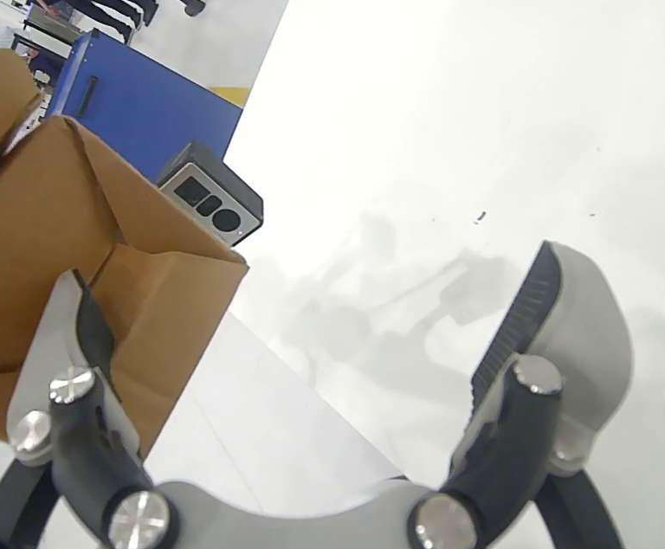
Distance of the side panel at pixel <171, 306> from the lens (centimeters)? No need to be exact.

14

Distance of the spot at <576, 312> from the lens (centimeters)? No need to be exact.

8

Distance of the spot at <145, 283> from the lens (centimeters)? No need to be exact.

14

Distance of the spot at <409, 437> from the lens (centimeters)? No need to be exact.

34

Distance of the spot at <18, 118> from the lens (centimeters)? No need to be exact.

10

Distance of the spot at <614, 513> from the lens (centimeters)? No need to be exact.

25

Tell me the distance between the spot at <576, 312> and the side panel at pixel <171, 306>. [centimeters] No need to be exact.

12

